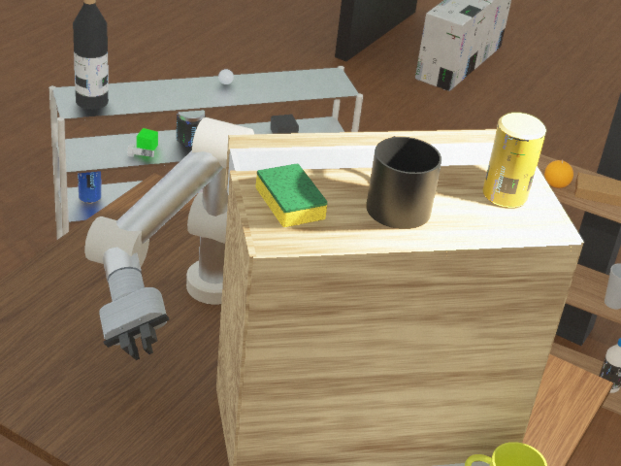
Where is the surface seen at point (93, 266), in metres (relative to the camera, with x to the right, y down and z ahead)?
(-0.405, 0.062, 2.076)

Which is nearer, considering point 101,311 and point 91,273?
point 101,311

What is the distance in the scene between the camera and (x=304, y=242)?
1.47 metres

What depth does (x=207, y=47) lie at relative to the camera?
479.9 cm

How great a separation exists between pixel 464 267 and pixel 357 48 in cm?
344.2

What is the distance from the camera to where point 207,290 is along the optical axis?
6.564 ft

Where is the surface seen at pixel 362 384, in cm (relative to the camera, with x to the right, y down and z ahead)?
(7.6, 22.1, 161.8)

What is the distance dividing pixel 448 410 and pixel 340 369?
208 millimetres

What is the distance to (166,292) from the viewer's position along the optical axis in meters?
2.04

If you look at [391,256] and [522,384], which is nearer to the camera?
[391,256]

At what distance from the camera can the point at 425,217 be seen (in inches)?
60.02

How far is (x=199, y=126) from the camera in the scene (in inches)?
73.02

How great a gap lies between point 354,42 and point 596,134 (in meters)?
1.09

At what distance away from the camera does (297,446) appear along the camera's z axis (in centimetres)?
167.3

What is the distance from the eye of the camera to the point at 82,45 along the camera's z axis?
2.89m

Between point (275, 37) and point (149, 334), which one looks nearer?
point (149, 334)

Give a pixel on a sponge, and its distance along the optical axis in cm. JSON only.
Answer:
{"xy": [291, 195], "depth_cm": 150.3}

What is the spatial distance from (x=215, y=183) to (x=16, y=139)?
2400mm
